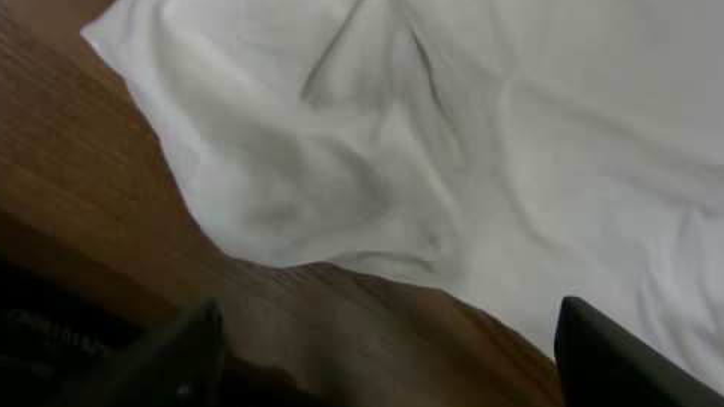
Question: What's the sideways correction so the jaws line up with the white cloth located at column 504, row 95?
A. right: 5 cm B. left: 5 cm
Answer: A

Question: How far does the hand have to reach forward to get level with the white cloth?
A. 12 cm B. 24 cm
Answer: A

